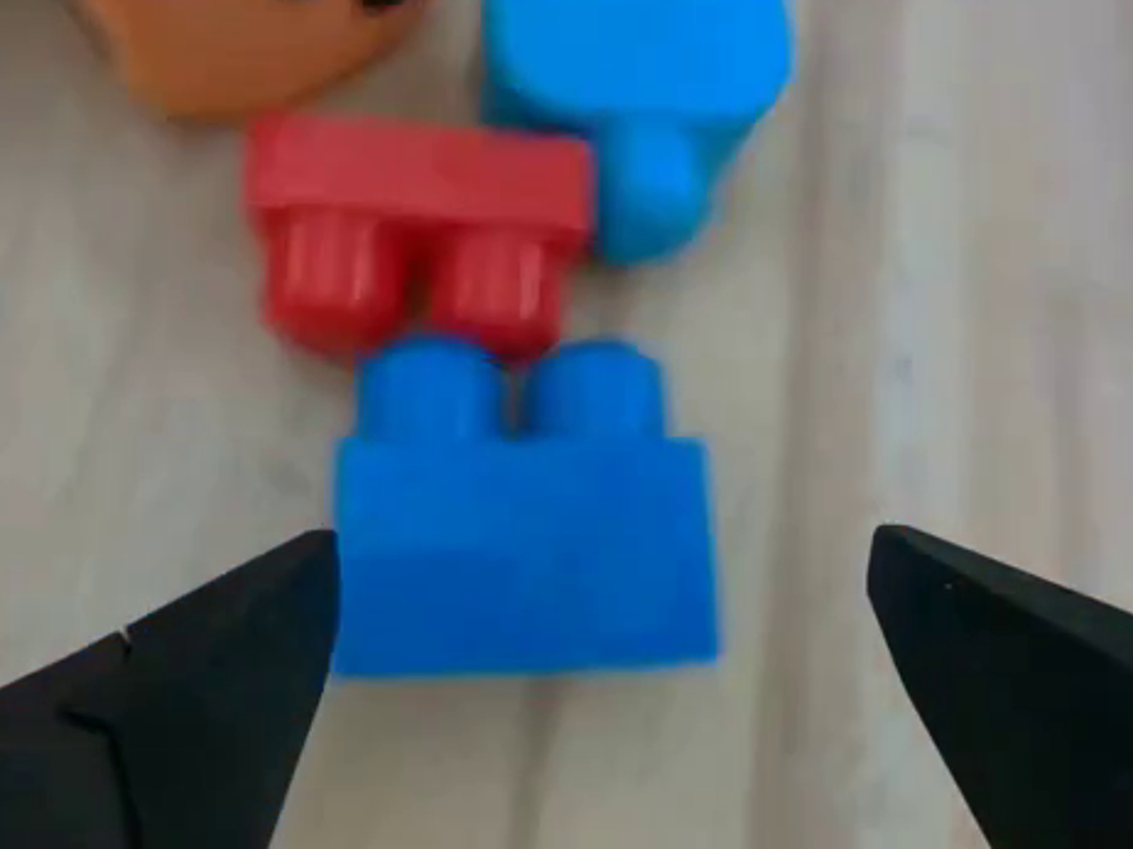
Input: Determine whether the blue block seen at (528,568) is narrower than 1 in.
Output: No.
Input: Depth reading at the red block seen at (391,202)? Answer in inches.
Output: 5.9
Input: Please tell me the depth of the blue block seen at (528,568) as seen from the camera. Answer in inches.
Output: 5.3
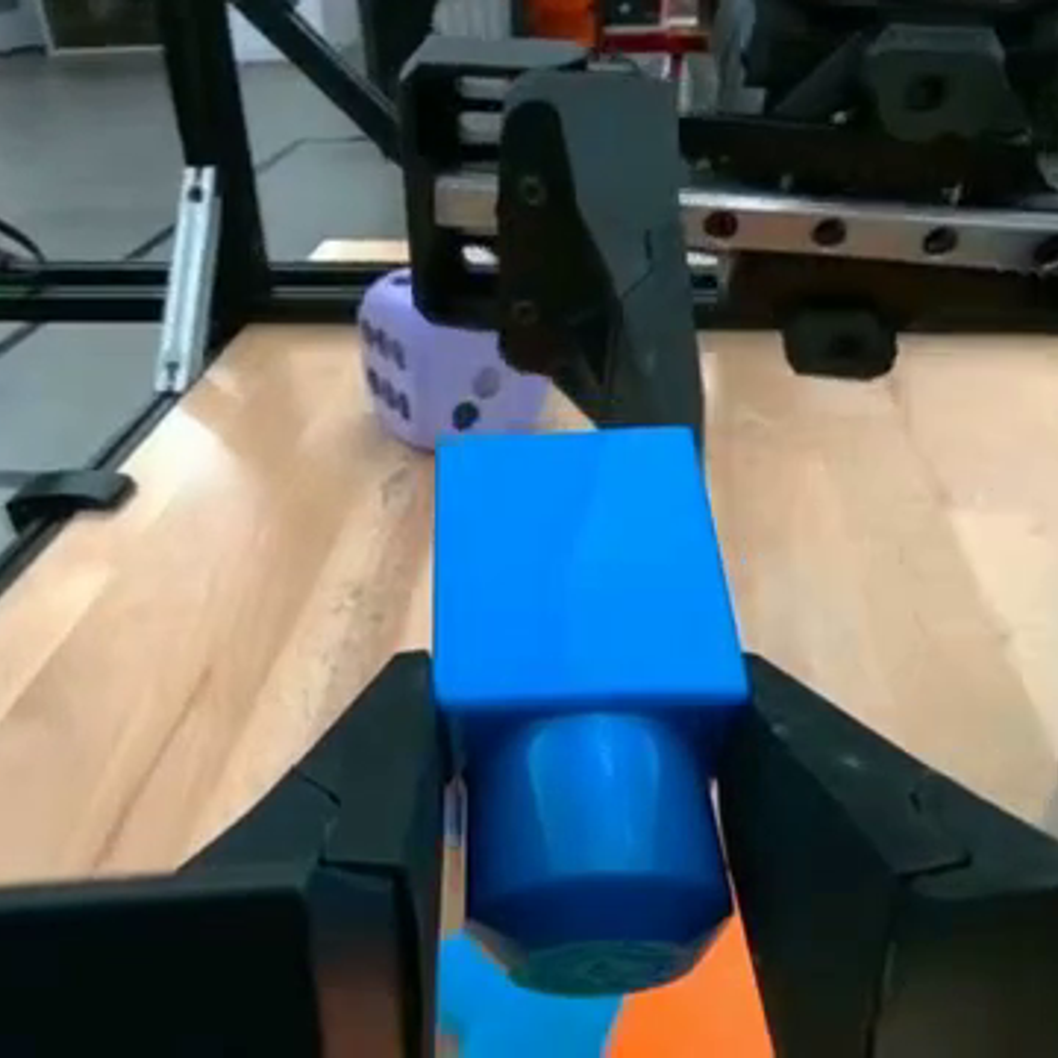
Input: Depth reading at the blue block seen at (589,650)? Answer in inches.
Output: 3.6
Input: Please tell me the depth of the die seen at (445,386) as seen from the camera. Answer in inches.
Output: 18.8
